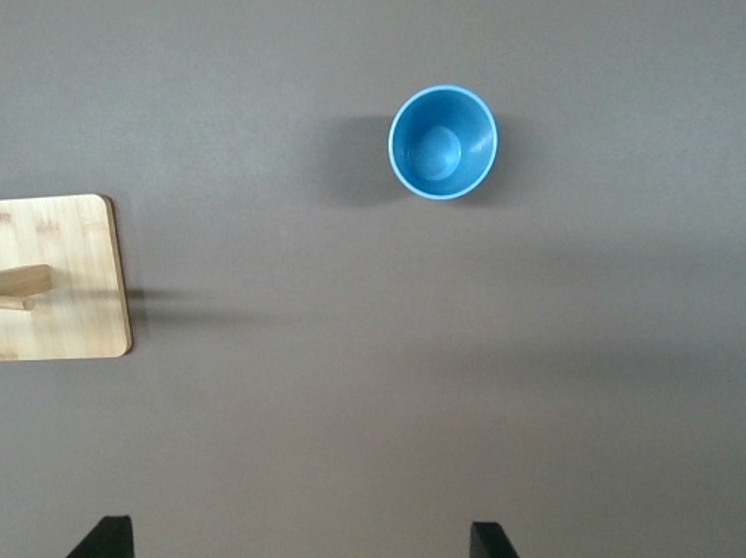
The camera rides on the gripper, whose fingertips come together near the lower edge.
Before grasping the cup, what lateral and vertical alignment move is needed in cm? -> right by 10.2, then up by 21.1
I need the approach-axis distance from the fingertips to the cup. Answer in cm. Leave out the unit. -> 35.5
